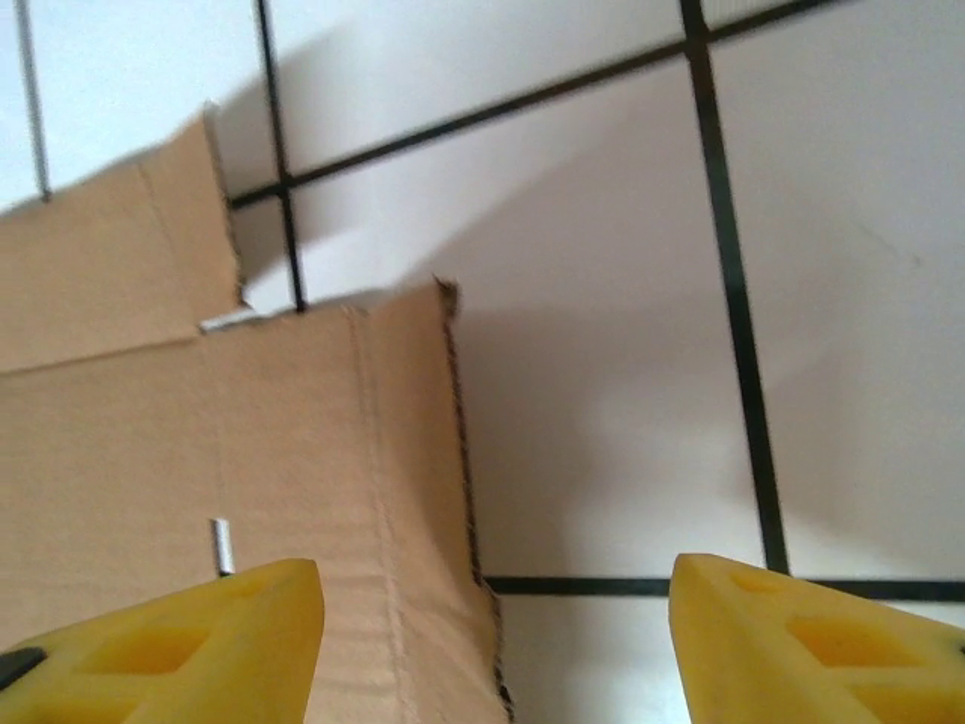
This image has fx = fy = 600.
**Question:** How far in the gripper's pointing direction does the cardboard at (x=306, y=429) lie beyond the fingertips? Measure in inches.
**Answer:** Roughly 2.3 in.

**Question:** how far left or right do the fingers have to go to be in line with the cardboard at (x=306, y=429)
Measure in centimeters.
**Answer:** About 4.6 cm to the left, I think.

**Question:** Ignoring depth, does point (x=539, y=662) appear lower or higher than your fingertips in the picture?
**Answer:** In the picture, point (x=539, y=662) appears lower than the fingertips.

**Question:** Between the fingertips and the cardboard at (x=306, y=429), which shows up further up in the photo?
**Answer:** In the photo, the cardboard at (x=306, y=429) appears further up.

